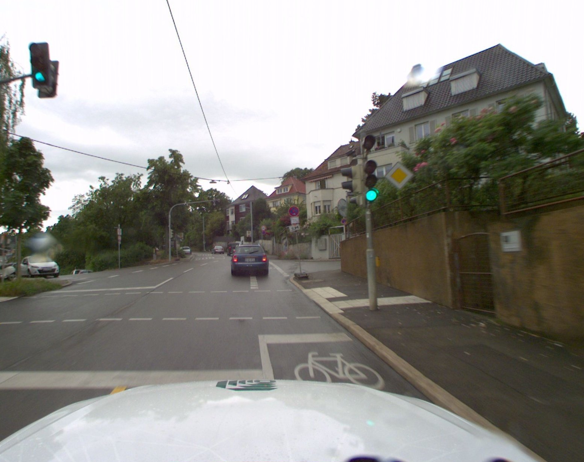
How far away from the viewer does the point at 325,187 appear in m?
50.1

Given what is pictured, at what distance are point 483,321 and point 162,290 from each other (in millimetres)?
8750

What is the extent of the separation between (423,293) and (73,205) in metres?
73.5

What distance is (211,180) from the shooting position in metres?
26.9

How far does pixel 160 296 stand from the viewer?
1021 centimetres

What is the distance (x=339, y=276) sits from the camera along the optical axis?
14.0m

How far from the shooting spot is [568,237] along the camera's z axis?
16.8 ft

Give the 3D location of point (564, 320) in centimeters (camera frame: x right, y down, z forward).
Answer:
(343, 115, 522)

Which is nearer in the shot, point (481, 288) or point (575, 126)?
point (575, 126)

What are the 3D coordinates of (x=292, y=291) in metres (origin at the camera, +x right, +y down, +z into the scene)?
(-0.05, 1.82, 11.17)

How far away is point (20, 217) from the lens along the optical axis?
470 inches

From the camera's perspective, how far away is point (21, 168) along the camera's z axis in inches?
482

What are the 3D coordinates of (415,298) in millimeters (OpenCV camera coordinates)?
(2684, 1509, 8634)

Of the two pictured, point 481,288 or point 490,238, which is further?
point 481,288

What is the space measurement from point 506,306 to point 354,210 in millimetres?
6545

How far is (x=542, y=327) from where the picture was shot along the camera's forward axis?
5.57 meters

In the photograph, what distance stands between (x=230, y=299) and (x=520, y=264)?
250 inches

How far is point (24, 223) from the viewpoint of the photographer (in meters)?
12.1

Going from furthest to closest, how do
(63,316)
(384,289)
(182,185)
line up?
(182,185) > (384,289) > (63,316)

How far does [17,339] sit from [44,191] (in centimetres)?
977

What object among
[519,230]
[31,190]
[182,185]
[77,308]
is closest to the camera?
[519,230]

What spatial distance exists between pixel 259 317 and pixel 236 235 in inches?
2633

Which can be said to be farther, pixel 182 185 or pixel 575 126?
pixel 182 185
